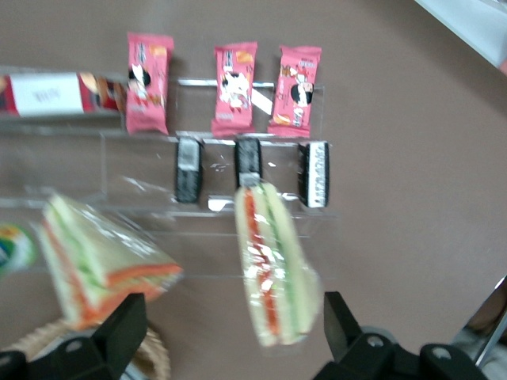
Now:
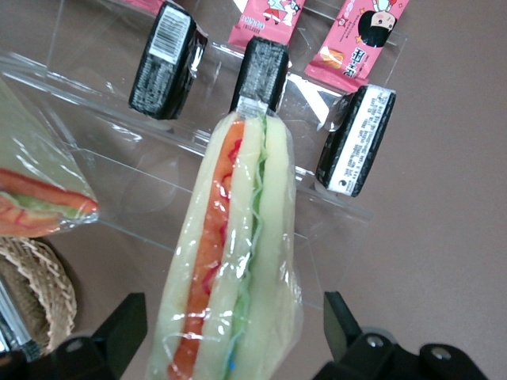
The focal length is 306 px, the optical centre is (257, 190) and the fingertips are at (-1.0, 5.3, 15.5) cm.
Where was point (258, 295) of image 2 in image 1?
[296, 279]
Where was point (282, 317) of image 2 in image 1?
[312, 288]
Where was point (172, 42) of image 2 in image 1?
[191, 158]
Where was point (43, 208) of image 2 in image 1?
[156, 279]
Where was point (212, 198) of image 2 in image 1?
[252, 240]
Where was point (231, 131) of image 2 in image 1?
[245, 199]
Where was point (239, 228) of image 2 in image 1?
[272, 251]
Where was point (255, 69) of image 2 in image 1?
[243, 156]
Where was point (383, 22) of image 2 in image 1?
[305, 88]
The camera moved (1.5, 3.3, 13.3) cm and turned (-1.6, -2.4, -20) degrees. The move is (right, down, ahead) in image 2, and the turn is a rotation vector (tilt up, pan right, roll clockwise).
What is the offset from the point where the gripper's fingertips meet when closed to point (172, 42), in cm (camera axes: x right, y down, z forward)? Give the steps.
Match in image 1: (191, 158)
Lens distortion: small
Corrected for the turn = (191, 158) rotated by (1.6, 2.4, 20) degrees = (220, 131)
Parallax in y = 131 - 42 = 89 px
Pixels from centre = 131 - 190 = -59 px
Depth = (focal length * move down - pixels from centre * move ahead) / parallax = (306 * 3.3 - (-59) * 13.3) / 89 = (1009.8 - (-784.7)) / 89 = 1794.5 / 89 = 20.2 cm
Right of the camera = (x - centre x) * depth / focal length = (172 - 257) * 20.2 / 306 = -5.6 cm
Down from the camera = (y - centre y) * depth / focal length = (42 - 190) * 20.2 / 306 = -9.8 cm
Offset = (right, down, depth) - fingertips = (-5.6, -9.8, 20.2) - (-1.0, 5.3, 15.5) = (-4.6, -15.1, 4.7) cm
Is that point where the fingertips would close? no
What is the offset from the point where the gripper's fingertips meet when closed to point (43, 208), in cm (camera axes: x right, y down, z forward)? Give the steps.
Match in image 1: (156, 279)
Lens distortion: small
Corrected for the turn = (156, 279) rotated by (1.6, 2.4, 20) degrees = (148, 232)
Parallax in x = 148 - 43 = 105 px
Pixels from centre = 148 - 257 = -109 px
Depth = (focal length * move right - pixels from centre * move ahead) / parallax = (306 * 1.5 - (-109) * 13.3) / 105 = (459 - (-1449.7)) / 105 = 1908.7 / 105 = 18.2 cm
Right of the camera ≈ -12.9 cm
Down from the camera ≈ 1.1 cm
Offset = (right, down, depth) - fingertips = (-12.9, 1.1, 18.2) - (-1.0, 5.3, 15.5) = (-11.9, -4.2, 2.7) cm
Is that point where the fingertips would close? no
